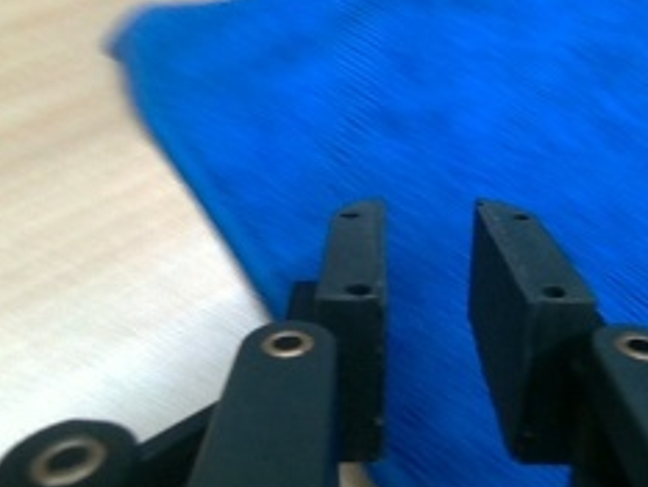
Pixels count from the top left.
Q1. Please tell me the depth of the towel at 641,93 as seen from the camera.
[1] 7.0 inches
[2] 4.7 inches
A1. 1

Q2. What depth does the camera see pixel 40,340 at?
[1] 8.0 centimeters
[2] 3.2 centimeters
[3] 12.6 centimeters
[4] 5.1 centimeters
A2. 3

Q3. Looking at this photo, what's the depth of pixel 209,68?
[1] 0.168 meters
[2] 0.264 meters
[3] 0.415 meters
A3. 1

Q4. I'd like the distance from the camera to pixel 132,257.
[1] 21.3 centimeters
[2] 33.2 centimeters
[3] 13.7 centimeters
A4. 3

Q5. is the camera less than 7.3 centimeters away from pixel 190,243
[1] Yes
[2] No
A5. 2

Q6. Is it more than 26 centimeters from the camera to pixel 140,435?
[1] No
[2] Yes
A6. 1

